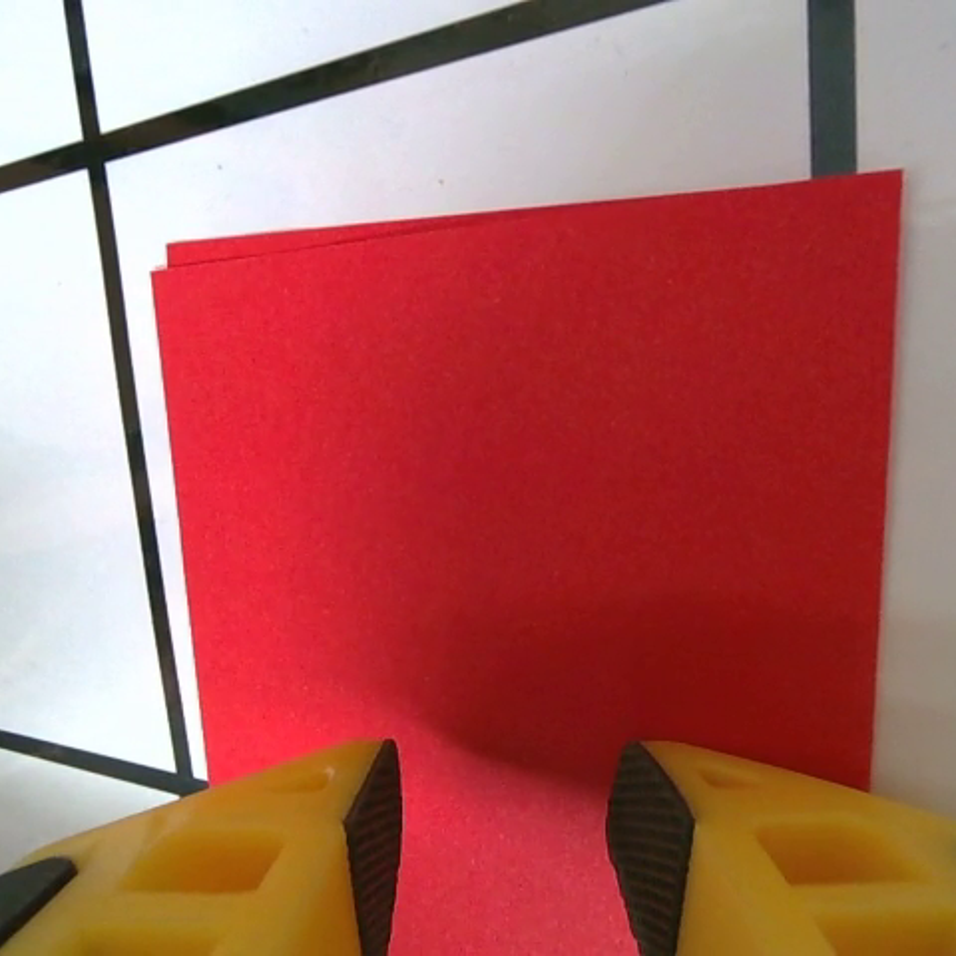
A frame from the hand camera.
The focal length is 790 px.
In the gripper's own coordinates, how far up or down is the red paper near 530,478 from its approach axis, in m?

up: 0.033 m

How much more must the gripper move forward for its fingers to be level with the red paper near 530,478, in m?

0.013 m

